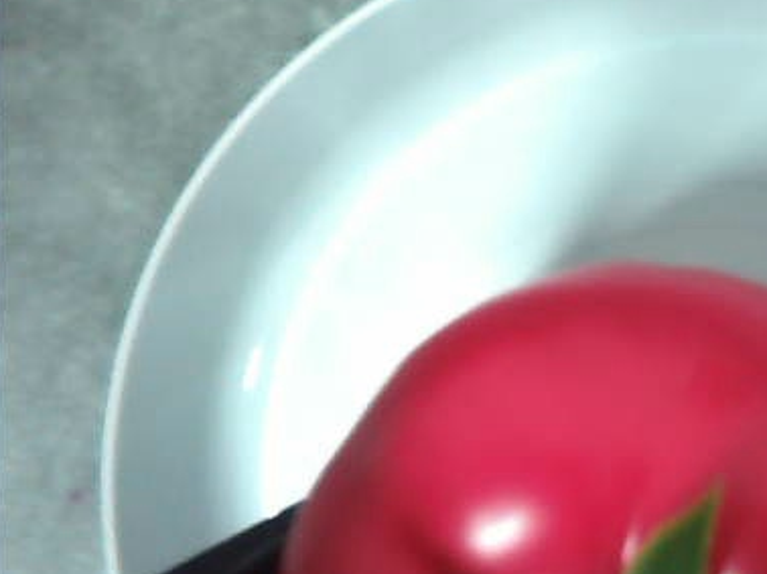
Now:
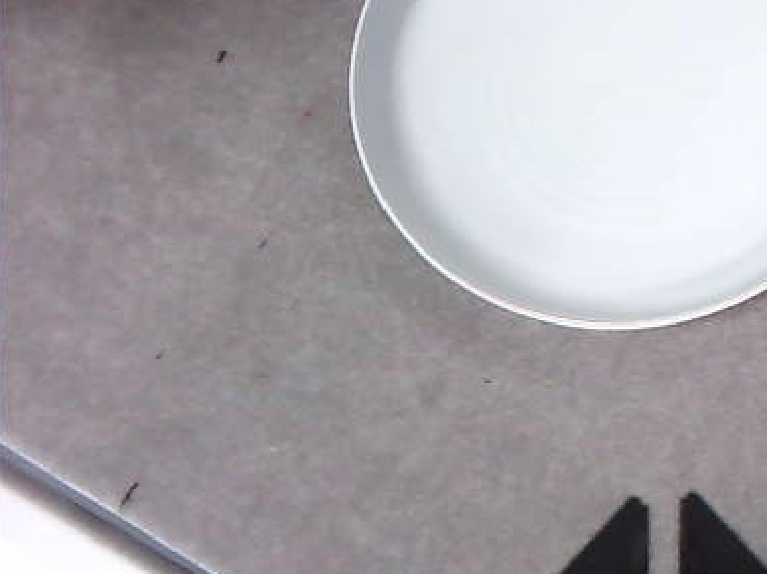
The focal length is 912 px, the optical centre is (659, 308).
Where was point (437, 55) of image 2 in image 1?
[299, 438]
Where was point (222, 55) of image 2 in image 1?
out of view
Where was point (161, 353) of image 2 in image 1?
out of view
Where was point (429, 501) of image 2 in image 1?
out of view
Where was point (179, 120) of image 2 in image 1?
out of view
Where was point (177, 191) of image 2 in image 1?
out of view
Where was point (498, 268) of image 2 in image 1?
out of view
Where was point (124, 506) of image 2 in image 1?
out of view
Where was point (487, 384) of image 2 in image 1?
out of view
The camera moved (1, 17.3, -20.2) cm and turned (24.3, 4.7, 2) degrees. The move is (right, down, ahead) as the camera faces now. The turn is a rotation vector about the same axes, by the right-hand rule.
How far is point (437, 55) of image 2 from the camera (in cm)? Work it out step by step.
Match in image 1: (299, 438)
Lens distortion: small
Corrected for the turn = (299, 438) rotated by (-24.3, -4.7, -2) degrees = (147, 922)
Parallax in y = 922 - 55 = 867 px
Pixels from centre = 922 - 308 = 614 px
Depth = (focal length · move down - pixels from centre · move ahead) / parallax = (912 · 17.3 - 614 · (-20.2)) / 867 = (15777.6 - (-12402.8)) / 867 = 28180.4 / 867 = 32.5 cm
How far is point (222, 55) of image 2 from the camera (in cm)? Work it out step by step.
Match in image 1: out of view, so can't triangulate
Depth ≈ 34.0 cm
